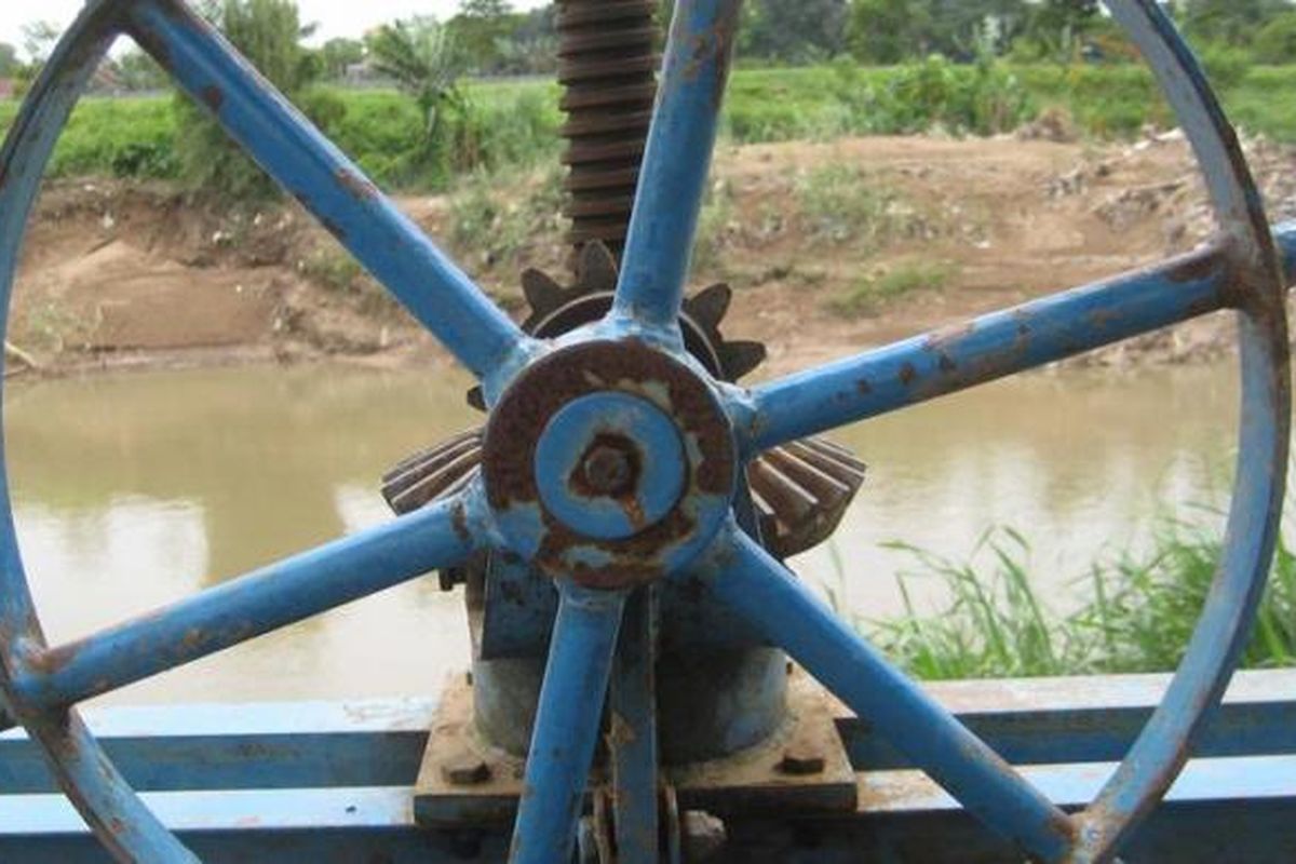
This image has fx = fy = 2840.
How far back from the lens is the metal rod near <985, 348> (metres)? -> 1.3
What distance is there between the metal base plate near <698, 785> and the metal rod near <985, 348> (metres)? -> 0.3
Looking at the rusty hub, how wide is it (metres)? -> 0.1
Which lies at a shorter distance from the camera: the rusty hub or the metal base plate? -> rusty hub
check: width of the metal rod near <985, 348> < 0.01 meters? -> No.
